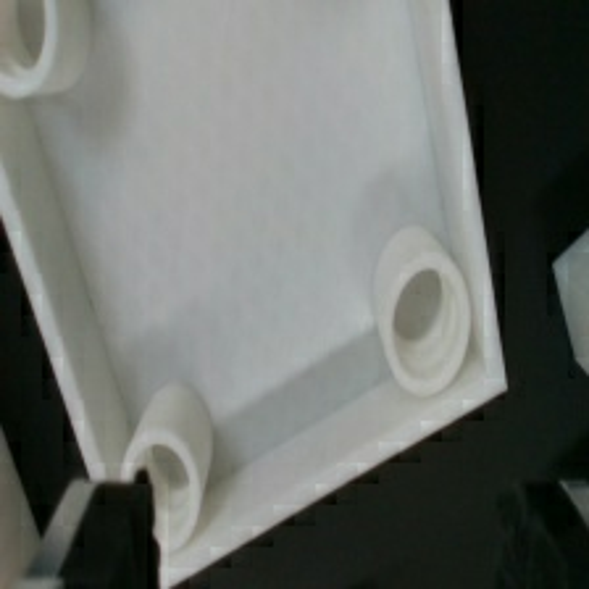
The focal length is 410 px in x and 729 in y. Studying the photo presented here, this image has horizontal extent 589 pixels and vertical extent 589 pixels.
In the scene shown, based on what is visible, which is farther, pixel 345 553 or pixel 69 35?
pixel 345 553

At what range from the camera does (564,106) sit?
175 millimetres

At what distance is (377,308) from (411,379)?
0.022 meters

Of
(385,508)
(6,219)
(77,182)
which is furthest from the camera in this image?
(385,508)

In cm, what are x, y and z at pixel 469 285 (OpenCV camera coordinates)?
(6.6, -0.1, 16.0)

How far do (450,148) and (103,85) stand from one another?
0.136 m

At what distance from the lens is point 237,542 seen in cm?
17.1

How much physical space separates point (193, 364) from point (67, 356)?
50 mm

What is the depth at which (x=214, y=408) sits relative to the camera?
7.53 inches

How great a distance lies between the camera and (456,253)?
0.169 metres

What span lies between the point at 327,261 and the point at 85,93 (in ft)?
0.348

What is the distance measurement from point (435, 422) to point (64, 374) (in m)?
0.142

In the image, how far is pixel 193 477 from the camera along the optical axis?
0.168m

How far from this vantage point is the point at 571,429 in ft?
0.659

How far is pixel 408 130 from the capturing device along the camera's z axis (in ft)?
0.562

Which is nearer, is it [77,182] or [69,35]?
[69,35]

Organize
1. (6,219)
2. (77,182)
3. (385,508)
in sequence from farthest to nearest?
(385,508) > (77,182) > (6,219)

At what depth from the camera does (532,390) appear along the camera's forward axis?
0.197 meters

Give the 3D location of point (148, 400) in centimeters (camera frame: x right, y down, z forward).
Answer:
(-6.9, 2.9, 19.0)

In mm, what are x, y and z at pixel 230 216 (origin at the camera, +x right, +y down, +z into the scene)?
(-29, -18, 177)

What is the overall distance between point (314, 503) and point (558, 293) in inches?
4.93

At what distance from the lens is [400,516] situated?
207 millimetres
